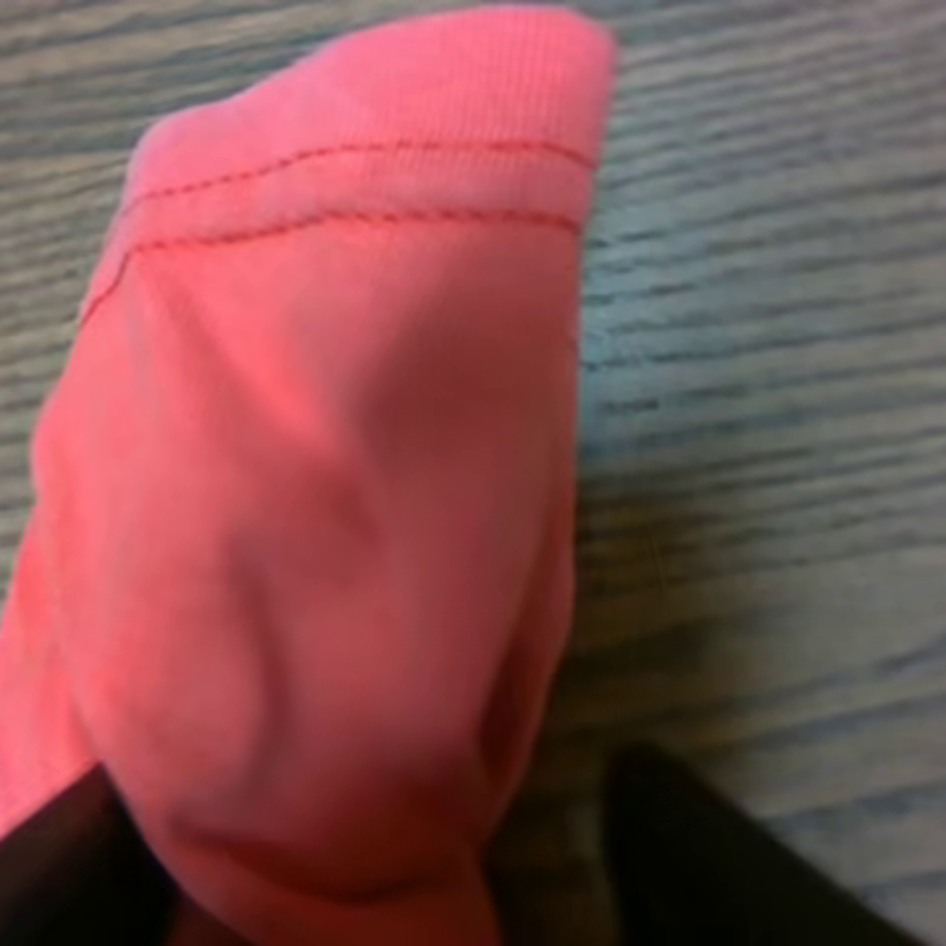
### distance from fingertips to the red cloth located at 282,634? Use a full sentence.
Distance from the claw tips to the red cloth located at 282,634 is estimated at 25 mm.

